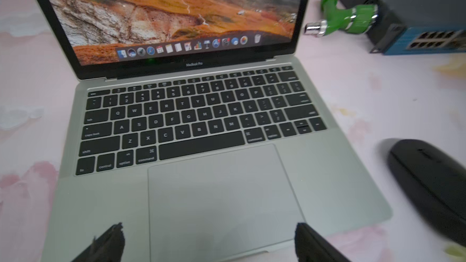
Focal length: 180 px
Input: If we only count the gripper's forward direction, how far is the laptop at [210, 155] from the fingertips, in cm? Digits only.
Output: 9.6
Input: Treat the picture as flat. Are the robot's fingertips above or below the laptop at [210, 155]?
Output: below
